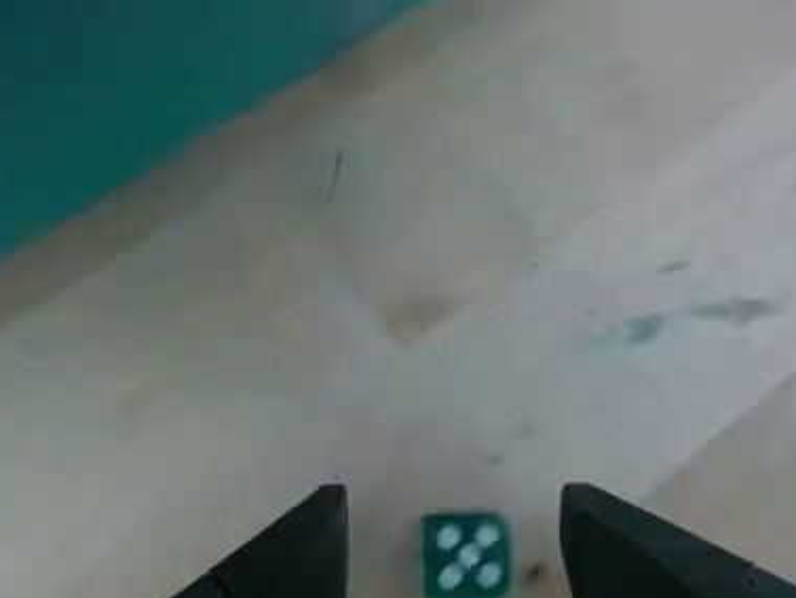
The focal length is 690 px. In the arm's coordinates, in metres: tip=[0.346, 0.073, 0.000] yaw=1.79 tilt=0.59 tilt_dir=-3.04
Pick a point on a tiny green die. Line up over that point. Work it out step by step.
Tiny green die: pixel (463, 537)
Spot straight below the gripper: (447, 509)
Gap right in the image ≈ 0.002 m
Gap up in the image ≈ -0.005 m
Image right, in the arm's axes = (cos(yaw), sin(yaw)) = (cos(1.79), sin(1.79)) = (-0.217, 0.976)
Image up, in the arm's axes = (-sin(yaw), cos(yaw)) = (-0.976, -0.217)
Move = gap right × image right + gap up × image up = 0.002 × (-0.217, 0.976) + (-0.005) × (-0.976, -0.217) = (0.004, 0.003) m
Goal = tip + move = (0.346, 0.073) + (0.004, 0.003) = (0.350, 0.076) m
Length of the move = √(0.004² + 0.003²) = 0.005 m
Lined up already (within 0.02 m)? 0.005 < 0.02, so yes
